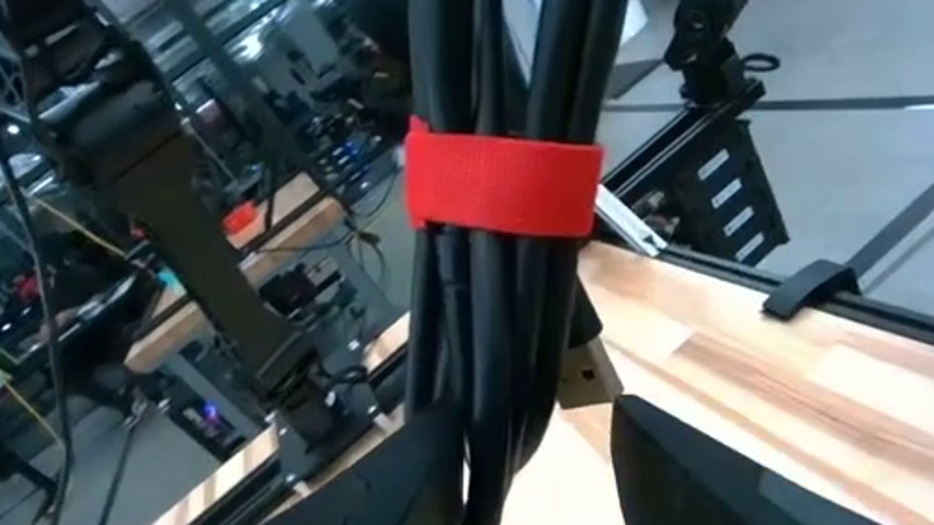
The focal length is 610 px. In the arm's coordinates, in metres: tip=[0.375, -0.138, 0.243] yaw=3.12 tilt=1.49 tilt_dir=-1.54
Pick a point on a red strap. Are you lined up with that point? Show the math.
Red strap: pixel (505, 177)
Going straight down, the gripper lands at: (545, 422)
Gap right in the image ~ 0.019 m (measured parallel to the ground, though from here the point appears left of the landing spot)
Gap up in the image ~ -0.007 m (measured parallel to the ground, though from here the point appears above the landing spot)
Image right, in the arm's axes = (cos(yaw), sin(yaw)) = (cos(3.12), sin(3.12)) = (-1.000, 0.022)
Image up, in the arm's axes = (-sin(yaw), cos(yaw)) = (-0.022, -1.000)
Move = gap right * image right + gap up * image up = 0.019 * (-1.000, 0.022) + (-0.007) * (-0.022, -1.000) = (-0.019, 0.007) m
New position = tip + move = (0.375, -0.138) + (-0.019, 0.007) = (0.356, -0.131) m
Length of the move = sqrt((-0.019)**2 + 0.007**2) = 0.02025 m
Lined up (within 0.02 m)? 0.02025 >= 0.02, so no
